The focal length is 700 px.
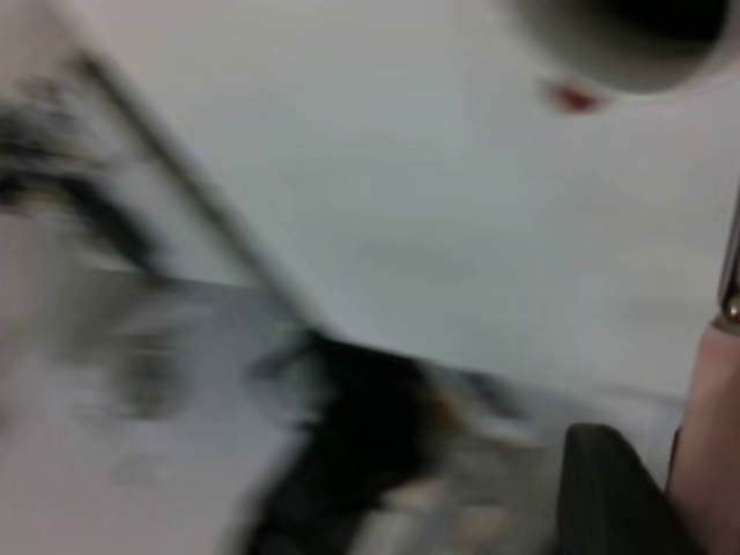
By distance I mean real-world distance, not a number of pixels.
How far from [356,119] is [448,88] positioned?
0.104m

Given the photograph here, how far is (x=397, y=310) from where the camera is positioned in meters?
0.684

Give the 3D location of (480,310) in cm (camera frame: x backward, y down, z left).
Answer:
(-56.2, 2.1, -9.3)

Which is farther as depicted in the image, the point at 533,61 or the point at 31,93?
the point at 31,93

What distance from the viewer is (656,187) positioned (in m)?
0.349

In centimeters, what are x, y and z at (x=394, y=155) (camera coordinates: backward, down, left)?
(-49.2, -9.0, -2.2)

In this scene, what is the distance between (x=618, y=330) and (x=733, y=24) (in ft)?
0.736

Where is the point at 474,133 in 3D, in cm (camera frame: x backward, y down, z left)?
(-41.5, -8.9, -6.5)

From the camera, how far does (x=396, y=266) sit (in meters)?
0.618

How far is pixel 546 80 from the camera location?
13.72 inches

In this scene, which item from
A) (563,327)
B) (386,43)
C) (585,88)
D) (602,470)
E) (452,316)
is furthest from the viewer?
(452,316)

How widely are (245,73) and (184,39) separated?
0.079 meters

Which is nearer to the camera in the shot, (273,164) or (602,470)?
(602,470)

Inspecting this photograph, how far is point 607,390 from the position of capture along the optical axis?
1.668 feet

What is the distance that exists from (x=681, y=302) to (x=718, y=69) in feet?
0.495

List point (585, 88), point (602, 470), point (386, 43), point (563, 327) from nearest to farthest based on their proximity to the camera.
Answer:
point (602, 470)
point (585, 88)
point (386, 43)
point (563, 327)

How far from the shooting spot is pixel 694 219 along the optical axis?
0.347 m

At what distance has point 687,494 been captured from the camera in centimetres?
12.0

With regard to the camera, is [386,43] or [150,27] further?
[150,27]

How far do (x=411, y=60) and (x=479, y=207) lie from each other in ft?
0.352

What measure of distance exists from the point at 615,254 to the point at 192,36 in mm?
388

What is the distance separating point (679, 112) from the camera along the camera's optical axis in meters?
0.310

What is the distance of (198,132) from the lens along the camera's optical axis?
0.731 meters
